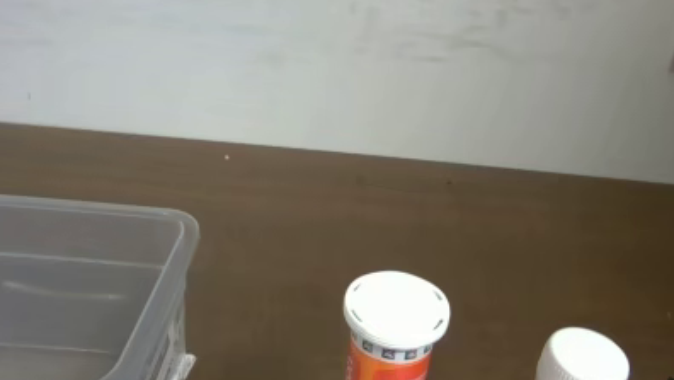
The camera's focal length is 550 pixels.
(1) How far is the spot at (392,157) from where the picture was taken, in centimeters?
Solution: The spot at (392,157) lies at roughly 63 centimeters from the camera.
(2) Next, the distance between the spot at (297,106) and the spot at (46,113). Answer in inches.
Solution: In the real scene, the spot at (297,106) and the spot at (46,113) are separated by 11 inches, point to point.
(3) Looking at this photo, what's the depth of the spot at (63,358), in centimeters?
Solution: From the viewpoint of this photo, the spot at (63,358) is 32 centimeters away.
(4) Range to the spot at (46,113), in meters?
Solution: From where the picture was taken, the spot at (46,113) is about 0.63 meters away.
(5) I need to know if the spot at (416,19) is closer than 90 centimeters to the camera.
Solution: Yes
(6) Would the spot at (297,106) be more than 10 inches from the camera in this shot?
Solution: Yes
